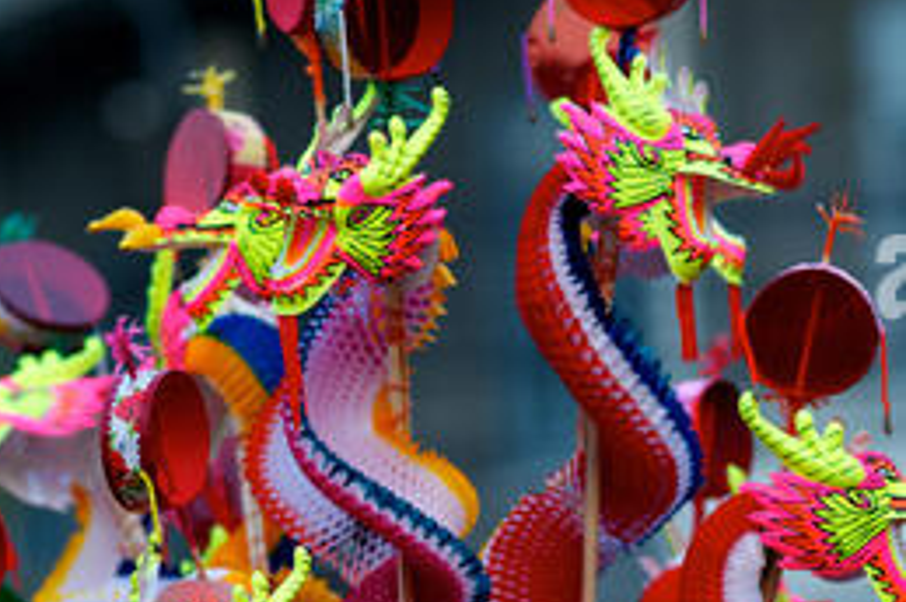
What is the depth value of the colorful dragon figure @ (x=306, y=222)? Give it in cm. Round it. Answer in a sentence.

The z-distance from the camera to the colorful dragon figure @ (x=306, y=222) is 125 cm.

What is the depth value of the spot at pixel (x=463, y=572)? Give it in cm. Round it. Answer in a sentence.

The z-distance from the camera to the spot at pixel (x=463, y=572) is 127 cm.

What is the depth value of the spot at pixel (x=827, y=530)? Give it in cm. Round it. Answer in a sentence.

The z-distance from the camera to the spot at pixel (x=827, y=530) is 122 cm.

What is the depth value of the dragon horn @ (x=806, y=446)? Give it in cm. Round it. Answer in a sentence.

The z-distance from the camera to the dragon horn @ (x=806, y=446) is 123 cm.

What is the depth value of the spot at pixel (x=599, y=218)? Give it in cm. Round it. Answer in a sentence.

The z-distance from the camera to the spot at pixel (x=599, y=218) is 128 cm.

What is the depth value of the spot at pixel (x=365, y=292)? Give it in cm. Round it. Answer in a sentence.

The z-distance from the camera to the spot at pixel (x=365, y=292) is 129 cm.

